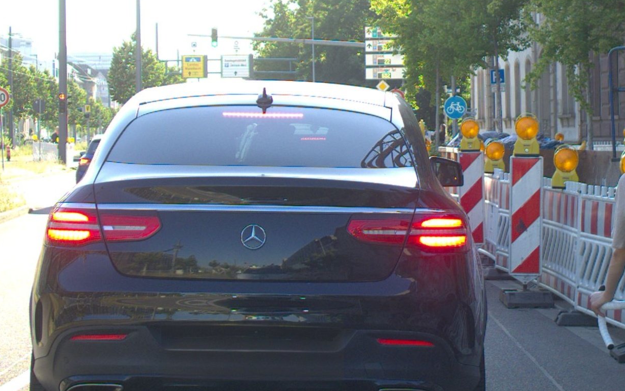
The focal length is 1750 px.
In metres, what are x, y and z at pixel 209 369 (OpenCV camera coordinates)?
(-0.41, 0.69, 7.05)

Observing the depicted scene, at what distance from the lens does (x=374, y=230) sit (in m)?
7.13

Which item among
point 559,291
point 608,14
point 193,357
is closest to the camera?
point 193,357

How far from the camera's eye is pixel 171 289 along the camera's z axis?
23.0 feet

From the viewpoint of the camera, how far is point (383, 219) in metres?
7.09

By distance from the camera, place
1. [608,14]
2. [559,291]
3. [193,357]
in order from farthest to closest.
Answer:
[608,14] > [559,291] > [193,357]

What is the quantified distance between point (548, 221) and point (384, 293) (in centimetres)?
845

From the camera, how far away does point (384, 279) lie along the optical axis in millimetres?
7005

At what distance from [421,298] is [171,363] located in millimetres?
1033

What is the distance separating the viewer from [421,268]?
7068 millimetres

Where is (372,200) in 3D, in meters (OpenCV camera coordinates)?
(0.24, 0.02, 7.05)

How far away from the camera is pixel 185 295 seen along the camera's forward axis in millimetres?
7032

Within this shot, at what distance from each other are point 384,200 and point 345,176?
0.28m

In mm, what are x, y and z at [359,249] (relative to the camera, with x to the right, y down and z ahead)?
(190, 216, 7042)

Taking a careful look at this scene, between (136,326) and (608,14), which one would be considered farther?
(608,14)

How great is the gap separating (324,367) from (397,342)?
31 centimetres

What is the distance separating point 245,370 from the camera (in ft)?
23.0

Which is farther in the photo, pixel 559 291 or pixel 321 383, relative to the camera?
pixel 559 291

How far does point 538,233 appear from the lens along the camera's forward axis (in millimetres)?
15388

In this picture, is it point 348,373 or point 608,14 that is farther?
point 608,14

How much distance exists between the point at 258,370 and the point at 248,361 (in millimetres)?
77

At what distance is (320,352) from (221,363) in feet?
1.35

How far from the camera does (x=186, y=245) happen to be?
277 inches
